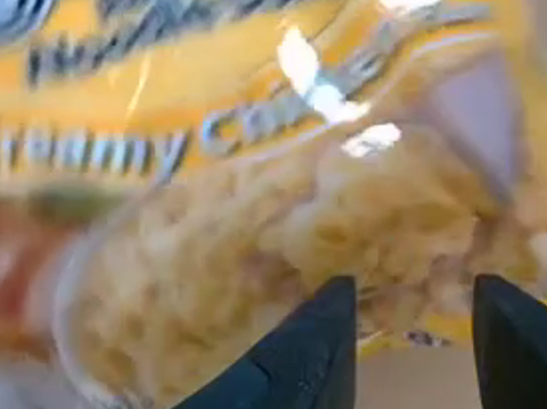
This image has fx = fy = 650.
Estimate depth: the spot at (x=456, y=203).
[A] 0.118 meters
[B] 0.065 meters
[A]
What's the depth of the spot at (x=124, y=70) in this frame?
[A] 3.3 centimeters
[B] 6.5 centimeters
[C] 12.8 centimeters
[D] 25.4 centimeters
[C]
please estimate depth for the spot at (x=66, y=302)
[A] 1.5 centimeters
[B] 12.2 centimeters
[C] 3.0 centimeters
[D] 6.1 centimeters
[B]
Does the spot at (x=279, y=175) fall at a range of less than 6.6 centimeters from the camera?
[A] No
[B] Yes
[A]
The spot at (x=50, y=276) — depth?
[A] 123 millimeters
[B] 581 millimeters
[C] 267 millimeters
[A]
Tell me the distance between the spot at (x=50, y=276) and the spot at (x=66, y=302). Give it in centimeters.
0.6 centimeters
